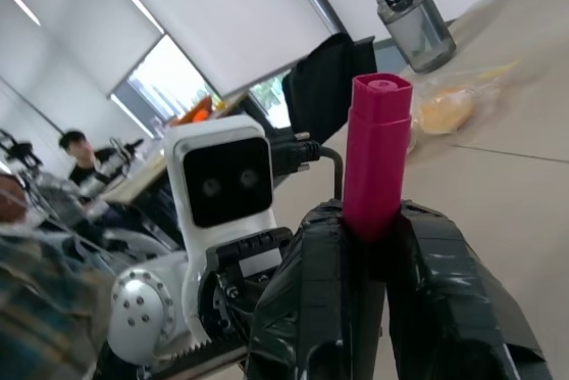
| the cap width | 0.012 m |
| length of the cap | 0.034 m |
